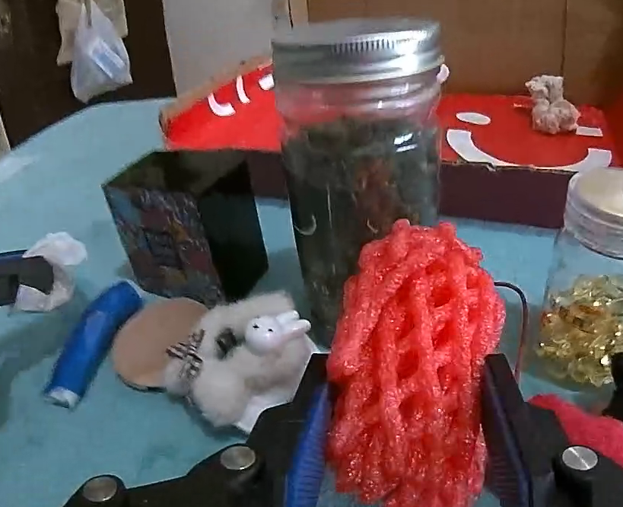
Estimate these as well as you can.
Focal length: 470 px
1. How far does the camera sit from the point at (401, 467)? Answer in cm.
9.1 centimeters
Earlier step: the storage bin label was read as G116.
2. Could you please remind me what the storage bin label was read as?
The storage bin label was read as G116.
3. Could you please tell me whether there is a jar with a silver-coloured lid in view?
Yes, there is.
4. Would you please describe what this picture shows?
A gripper holds a red foam net over a light blue surface, with jars, a dark box, a fluffy item with a white bunny face and an open cardboard box around it.
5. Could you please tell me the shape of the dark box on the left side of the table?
The dark box is shaped roughly like a cube.
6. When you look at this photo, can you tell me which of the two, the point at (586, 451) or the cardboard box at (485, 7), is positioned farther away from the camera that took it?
the cardboard box at (485, 7)
